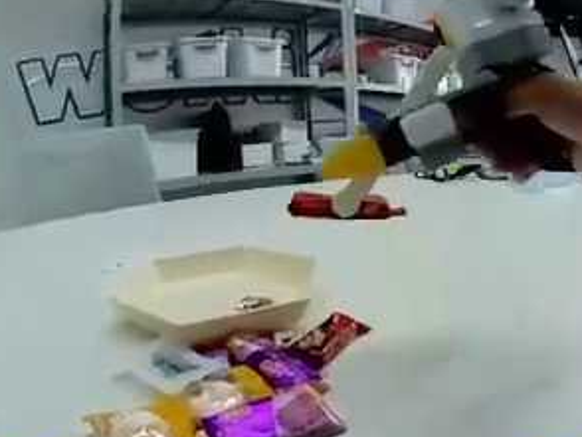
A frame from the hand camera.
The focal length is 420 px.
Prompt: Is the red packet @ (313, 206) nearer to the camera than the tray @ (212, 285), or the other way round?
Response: The red packet is closer to the camera.

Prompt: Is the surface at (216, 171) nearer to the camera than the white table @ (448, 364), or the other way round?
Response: The white table @ (448, 364) is closer to the camera.

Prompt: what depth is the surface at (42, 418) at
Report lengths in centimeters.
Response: It's about 23.4 cm away.

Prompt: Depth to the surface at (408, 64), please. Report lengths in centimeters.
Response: I'd say 306.2 cm.

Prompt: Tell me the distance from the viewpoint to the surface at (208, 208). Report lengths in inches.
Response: The surface at (208, 208) sits about 40.4 in away.

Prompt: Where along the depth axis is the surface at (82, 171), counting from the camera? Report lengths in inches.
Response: Close to 47.5 in.

